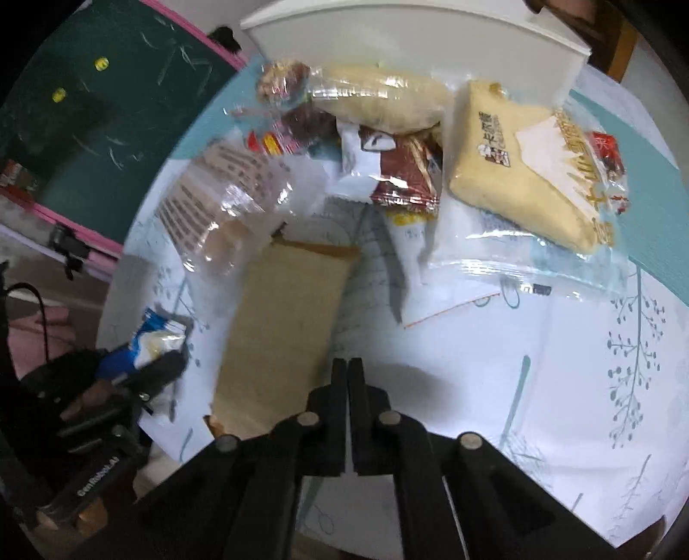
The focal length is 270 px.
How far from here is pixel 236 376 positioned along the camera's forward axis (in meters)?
0.133

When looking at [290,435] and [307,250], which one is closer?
[290,435]

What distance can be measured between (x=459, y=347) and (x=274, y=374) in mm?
93

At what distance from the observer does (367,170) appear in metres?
0.106

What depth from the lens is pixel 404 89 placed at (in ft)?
0.303

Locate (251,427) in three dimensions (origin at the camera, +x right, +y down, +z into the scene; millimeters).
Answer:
(-52, 72, 126)

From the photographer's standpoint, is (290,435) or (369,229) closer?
(290,435)

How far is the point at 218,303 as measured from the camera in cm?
15.3

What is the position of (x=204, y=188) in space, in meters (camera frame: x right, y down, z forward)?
(-0.078, -0.061, 0.123)

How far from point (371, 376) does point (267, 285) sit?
0.237 ft

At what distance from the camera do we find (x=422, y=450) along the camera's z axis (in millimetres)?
60

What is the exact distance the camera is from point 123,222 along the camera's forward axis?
34.6cm

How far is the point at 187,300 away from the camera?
16.1cm

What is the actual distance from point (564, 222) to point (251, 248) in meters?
0.158

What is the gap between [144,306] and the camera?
0.566 ft

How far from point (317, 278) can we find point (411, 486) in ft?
0.344

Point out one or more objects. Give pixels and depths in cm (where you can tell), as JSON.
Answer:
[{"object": "bin", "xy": [414, 48]}, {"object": "triangular cake pack", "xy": [530, 172], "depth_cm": 9.2}, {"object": "pale bread roll", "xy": [379, 104], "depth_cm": 9.8}, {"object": "brown-and-white packet", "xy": [396, 172], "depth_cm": 10.6}, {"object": "long tan wafer pack", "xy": [280, 319], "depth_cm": 13.3}]

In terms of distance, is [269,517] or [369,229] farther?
[369,229]
